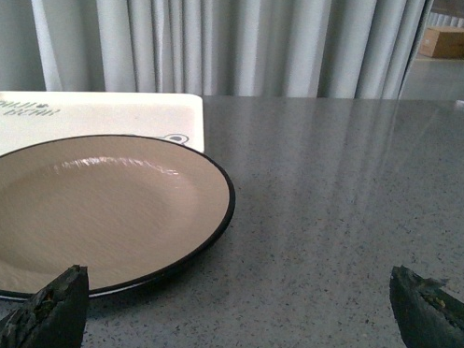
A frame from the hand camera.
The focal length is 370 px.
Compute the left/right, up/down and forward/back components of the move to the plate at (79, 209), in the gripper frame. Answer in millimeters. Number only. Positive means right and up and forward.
-113, -103, 196
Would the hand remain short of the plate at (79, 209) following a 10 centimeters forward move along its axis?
yes
